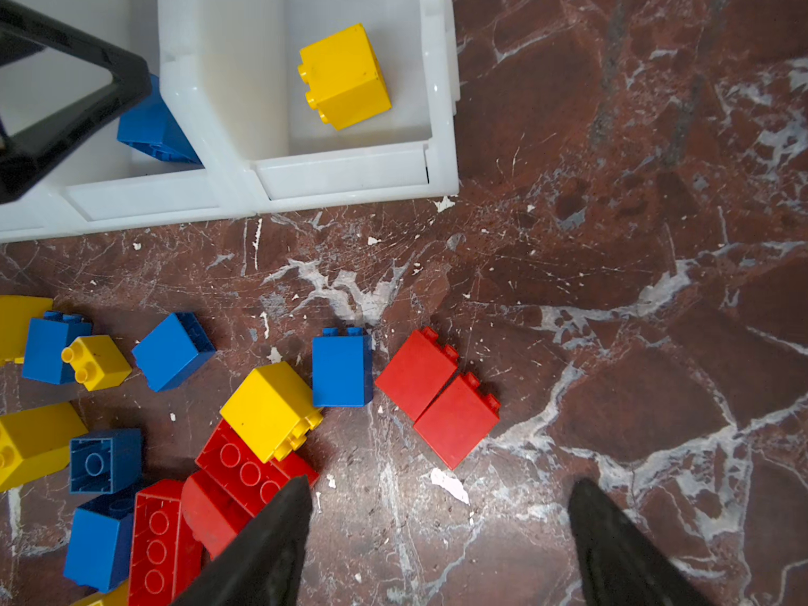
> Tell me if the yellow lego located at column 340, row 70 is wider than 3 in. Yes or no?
no
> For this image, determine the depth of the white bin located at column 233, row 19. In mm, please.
roughly 185 mm
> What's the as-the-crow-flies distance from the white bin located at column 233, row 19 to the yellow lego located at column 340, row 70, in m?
roughly 0.056 m
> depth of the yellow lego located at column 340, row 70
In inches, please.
roughly 7.8 in
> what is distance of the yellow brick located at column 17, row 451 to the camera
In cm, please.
roughly 21.5 cm
